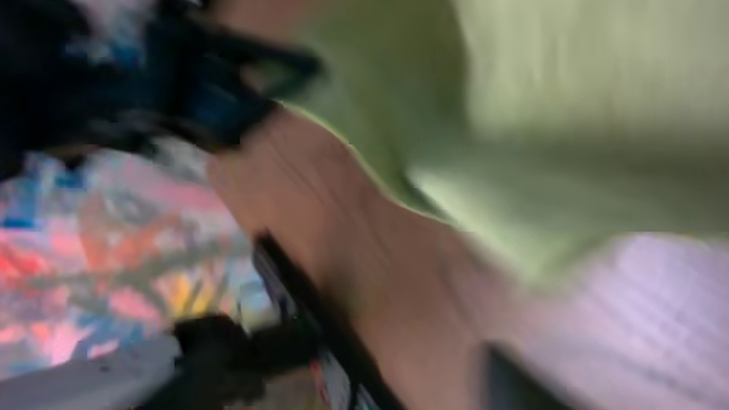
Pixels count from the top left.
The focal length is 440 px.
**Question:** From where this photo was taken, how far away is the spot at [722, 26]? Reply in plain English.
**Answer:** Close to 17.5 centimeters.

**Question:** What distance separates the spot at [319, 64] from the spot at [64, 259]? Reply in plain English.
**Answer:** They're about 121.6 centimeters apart.

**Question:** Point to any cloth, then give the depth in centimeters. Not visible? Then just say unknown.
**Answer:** [623, 93], 20.8 centimeters

